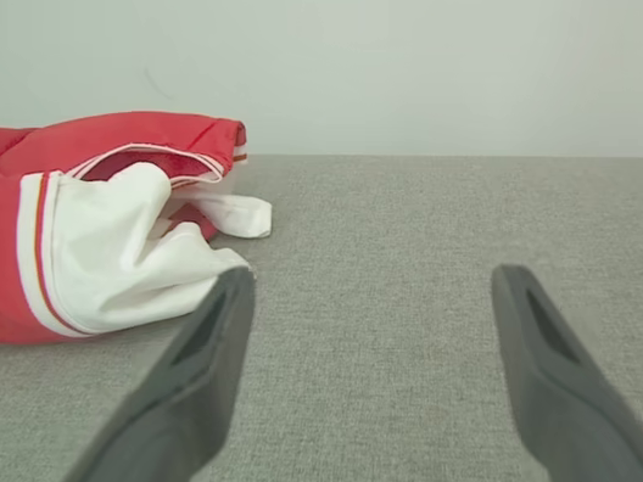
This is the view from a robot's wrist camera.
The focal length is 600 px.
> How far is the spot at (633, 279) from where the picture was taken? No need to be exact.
I'd say 30 centimeters.
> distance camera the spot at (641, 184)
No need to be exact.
Around 40 centimeters.
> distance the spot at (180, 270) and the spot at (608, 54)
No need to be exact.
About 51 centimeters apart.
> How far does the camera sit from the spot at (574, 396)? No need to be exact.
The depth is 8 centimeters.
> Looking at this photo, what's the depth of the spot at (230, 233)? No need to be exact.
37 centimeters from the camera.
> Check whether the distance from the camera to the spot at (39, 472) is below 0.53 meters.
yes
